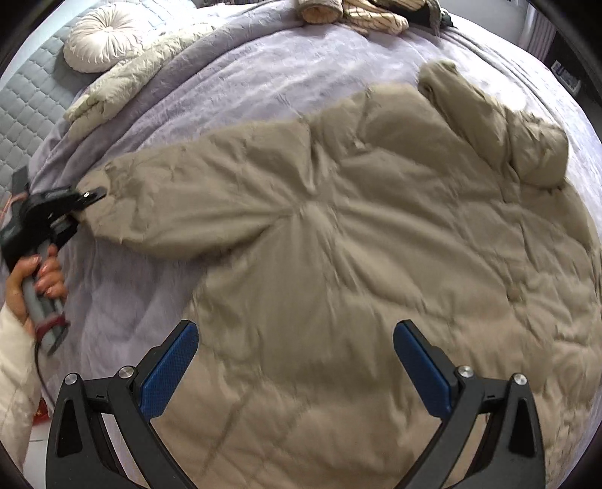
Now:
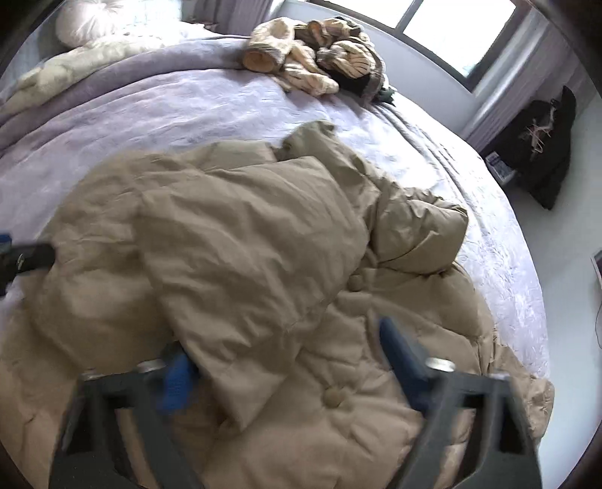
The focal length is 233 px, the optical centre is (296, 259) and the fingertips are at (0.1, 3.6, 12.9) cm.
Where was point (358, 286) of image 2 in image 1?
[510, 197]
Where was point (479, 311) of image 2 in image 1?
[588, 222]
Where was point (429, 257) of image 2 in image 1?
[549, 173]
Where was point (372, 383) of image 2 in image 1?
[534, 282]
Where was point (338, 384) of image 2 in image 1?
[515, 281]
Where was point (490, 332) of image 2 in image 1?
[597, 244]
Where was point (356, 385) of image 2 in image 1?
[525, 282]
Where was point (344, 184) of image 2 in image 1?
[484, 116]
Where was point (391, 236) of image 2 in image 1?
[524, 156]
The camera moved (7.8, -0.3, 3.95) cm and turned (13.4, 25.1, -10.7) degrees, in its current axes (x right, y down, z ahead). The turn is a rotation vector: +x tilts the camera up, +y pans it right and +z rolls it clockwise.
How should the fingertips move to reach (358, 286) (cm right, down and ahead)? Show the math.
Same point in image 1: (510, 197)
Lens distortion: too large to triangulate
Depth by eye ≈ 19.1 cm
Right of the camera ≈ 5.3 cm
Down from the camera ≈ 2.3 cm
Offset = (right, down, depth) - fingertips = (5.3, 2.3, 19.1) - (0.1, 3.6, 12.9) = (5.2, -1.3, 6.2) cm
Is that point where the fingertips would close? no
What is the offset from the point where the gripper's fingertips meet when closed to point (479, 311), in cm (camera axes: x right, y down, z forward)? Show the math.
Same point in image 1: (588, 222)
Lens distortion: too large to triangulate
Depth by eye ≈ 21.5 cm
Right of the camera ≈ 22.5 cm
Down from the camera ≈ 6.5 cm
Offset = (right, down, depth) - fingertips = (22.5, 6.5, 21.5) - (0.1, 3.6, 12.9) = (22.4, 2.9, 8.6) cm
Is that point where the fingertips would close? no
